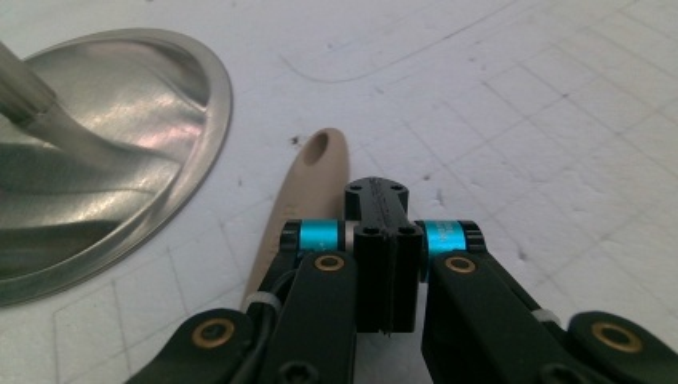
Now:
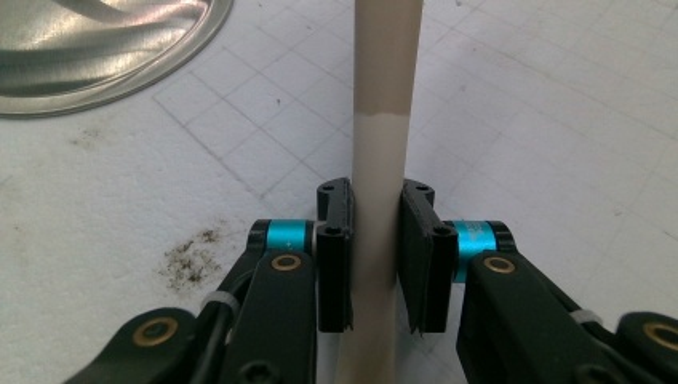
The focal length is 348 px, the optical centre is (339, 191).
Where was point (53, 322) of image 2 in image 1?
out of view
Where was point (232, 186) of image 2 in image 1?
out of view
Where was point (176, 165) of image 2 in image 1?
out of view
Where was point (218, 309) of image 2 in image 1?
on the gripper
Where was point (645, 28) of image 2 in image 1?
out of view
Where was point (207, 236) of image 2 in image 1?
out of view
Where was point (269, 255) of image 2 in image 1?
on the gripper
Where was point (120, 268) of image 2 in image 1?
out of view
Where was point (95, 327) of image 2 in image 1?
out of view
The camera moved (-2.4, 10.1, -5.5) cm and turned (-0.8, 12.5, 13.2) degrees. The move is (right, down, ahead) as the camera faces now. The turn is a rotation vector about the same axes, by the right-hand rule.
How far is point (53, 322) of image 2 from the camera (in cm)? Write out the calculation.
Match in image 1: out of view, so can't triangulate
Estimated depth ≈ 10.3 cm
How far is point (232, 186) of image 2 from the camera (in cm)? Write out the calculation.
Match in image 1: out of view, so can't triangulate
Estimated depth ≈ 12.4 cm
